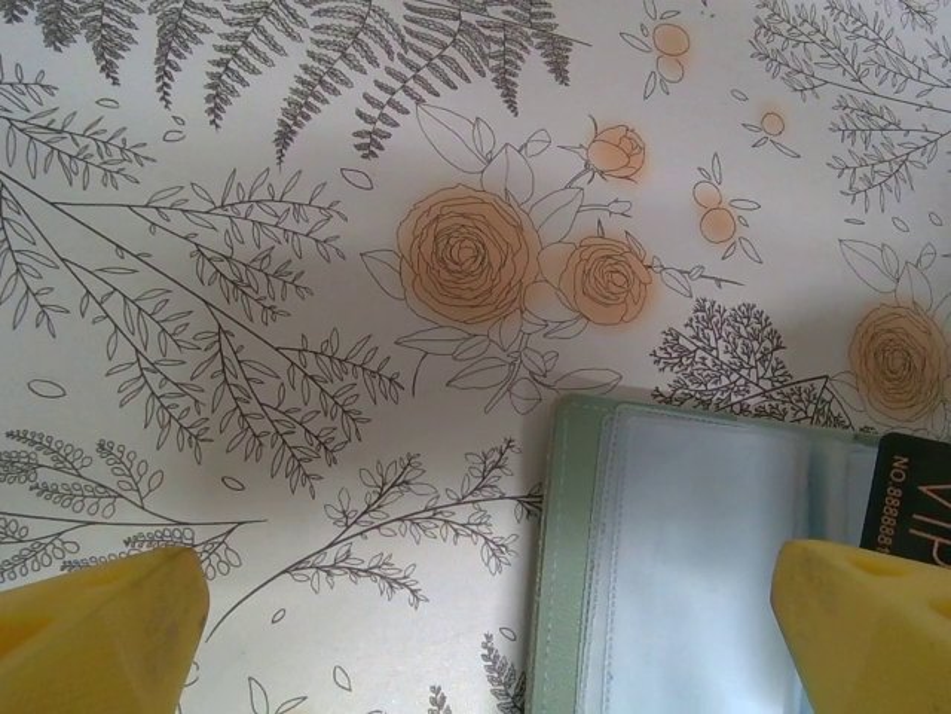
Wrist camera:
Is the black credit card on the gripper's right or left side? right
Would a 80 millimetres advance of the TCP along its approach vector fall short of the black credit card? no
